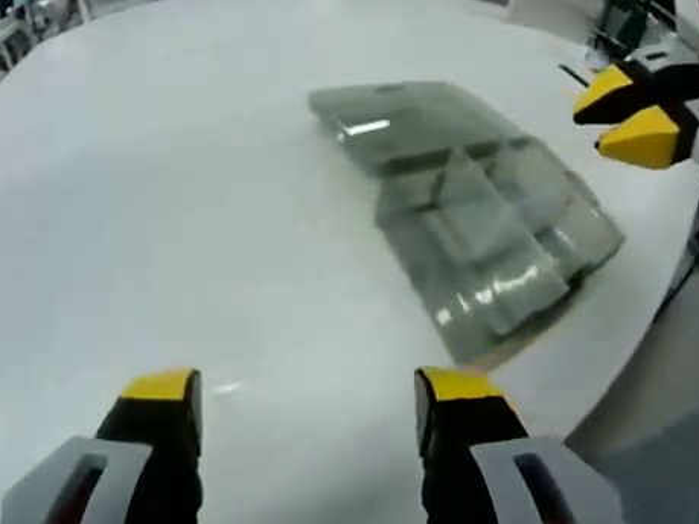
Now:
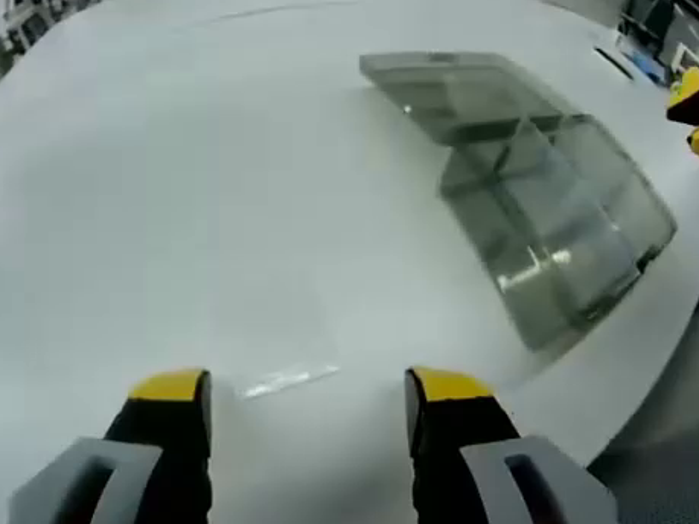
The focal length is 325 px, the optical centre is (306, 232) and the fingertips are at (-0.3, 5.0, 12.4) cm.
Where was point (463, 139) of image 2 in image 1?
[394, 172]
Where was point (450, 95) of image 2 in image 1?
[390, 127]
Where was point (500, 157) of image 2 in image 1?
[434, 186]
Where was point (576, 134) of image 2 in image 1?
[516, 158]
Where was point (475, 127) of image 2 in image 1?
[407, 159]
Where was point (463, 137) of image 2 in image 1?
[394, 170]
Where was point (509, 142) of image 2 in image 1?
[443, 171]
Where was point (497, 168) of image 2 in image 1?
[433, 195]
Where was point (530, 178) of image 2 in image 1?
[465, 204]
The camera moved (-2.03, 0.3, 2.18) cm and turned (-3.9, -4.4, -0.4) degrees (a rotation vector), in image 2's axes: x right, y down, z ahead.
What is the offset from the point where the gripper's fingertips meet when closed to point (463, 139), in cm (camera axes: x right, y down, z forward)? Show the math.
Match in image 1: (394, 172)
Lens distortion: too large to triangulate
Estimated depth: about 16.3 cm
Right of the camera: about 8.9 cm
Down from the camera: about -5.2 cm
From the fingertips = (right, down, depth) - fingertips = (8.9, -5.2, 16.3) - (-0.3, 5.0, 12.4) = (9.2, -10.2, 3.9) cm
Between the fingers? no
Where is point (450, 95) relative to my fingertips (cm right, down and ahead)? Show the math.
Match in image 1: (390, 127)
Lens distortion: too large to triangulate
Estimated depth: about 21.3 cm
Right of the camera: about 10.9 cm
Down from the camera: about -10.4 cm
From the fingertips = (right, down, depth) - fingertips = (10.9, -10.4, 21.3) - (-0.3, 5.0, 12.4) = (11.2, -15.4, 8.9) cm
Between the fingers? no
